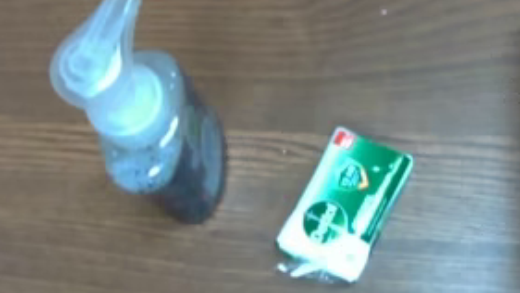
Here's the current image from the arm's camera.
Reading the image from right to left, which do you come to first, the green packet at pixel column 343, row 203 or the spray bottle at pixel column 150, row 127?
The green packet.
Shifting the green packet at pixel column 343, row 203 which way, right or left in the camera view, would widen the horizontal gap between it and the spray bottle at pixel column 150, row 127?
Right.
